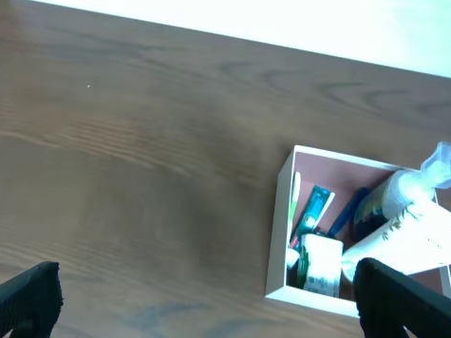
Figure out whether the white Pantene tube lies left or right of the hand.
a: left
b: right
b
Tell me the distance from the viewpoint to the white Pantene tube.
a: 15cm
b: 28cm
c: 55cm
b
